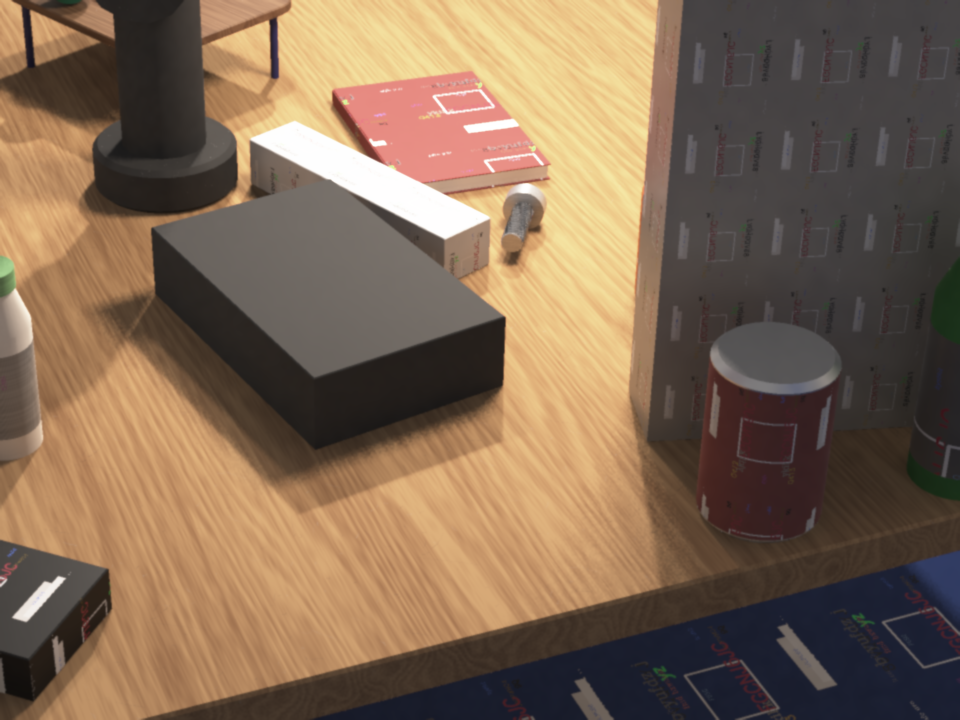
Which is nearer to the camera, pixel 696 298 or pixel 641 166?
pixel 696 298

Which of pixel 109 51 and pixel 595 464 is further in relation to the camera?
pixel 109 51

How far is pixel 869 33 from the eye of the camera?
1184 millimetres

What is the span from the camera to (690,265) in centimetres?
125.0

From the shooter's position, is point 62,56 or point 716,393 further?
point 62,56

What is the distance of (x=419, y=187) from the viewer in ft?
4.959

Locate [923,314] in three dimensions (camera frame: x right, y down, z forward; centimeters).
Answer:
(27.0, -2.8, 129.1)

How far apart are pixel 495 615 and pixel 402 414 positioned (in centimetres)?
19.8

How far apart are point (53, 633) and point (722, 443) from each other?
0.385m

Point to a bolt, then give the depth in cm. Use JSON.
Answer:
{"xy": [521, 214], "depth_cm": 151.5}

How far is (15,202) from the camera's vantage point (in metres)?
1.557

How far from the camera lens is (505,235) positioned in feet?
4.891

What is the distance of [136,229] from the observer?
1.527 m

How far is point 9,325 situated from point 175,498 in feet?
0.459

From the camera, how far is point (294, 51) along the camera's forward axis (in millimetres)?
1795

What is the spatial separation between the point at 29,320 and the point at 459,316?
0.872 ft

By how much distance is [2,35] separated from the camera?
180.7 cm

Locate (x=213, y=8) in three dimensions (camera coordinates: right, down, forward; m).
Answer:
(-0.212, -0.280, 1.690)
